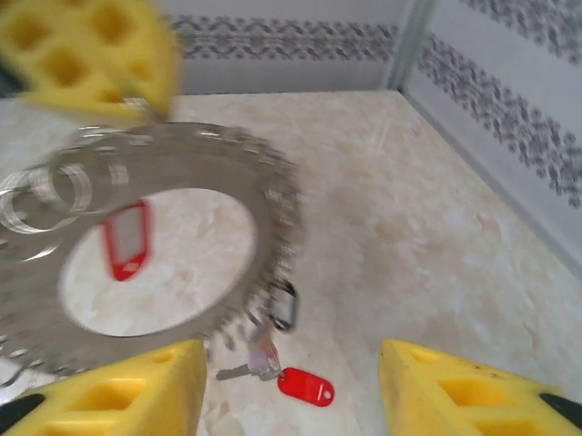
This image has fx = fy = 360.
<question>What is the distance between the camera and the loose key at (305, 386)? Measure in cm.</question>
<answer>29.6</answer>
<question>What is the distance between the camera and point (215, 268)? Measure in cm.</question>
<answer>36.7</answer>
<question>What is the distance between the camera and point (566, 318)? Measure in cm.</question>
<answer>37.9</answer>
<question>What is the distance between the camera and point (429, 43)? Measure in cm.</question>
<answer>67.2</answer>
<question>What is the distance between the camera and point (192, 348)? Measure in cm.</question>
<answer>8.3</answer>
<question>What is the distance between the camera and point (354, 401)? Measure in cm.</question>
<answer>29.5</answer>
